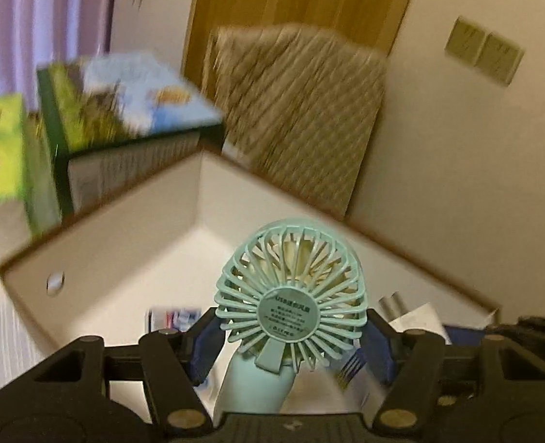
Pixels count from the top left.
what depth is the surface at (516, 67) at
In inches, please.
Close to 21.3 inches.

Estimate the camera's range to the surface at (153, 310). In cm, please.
Maybe 30.5 centimeters.

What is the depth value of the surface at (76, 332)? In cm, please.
29.5 centimeters.

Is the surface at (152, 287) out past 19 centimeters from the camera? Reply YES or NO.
YES

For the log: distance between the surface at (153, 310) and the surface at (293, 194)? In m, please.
It comes to 0.169 meters.

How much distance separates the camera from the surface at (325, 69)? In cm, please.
I'd estimate 64.3 centimeters.

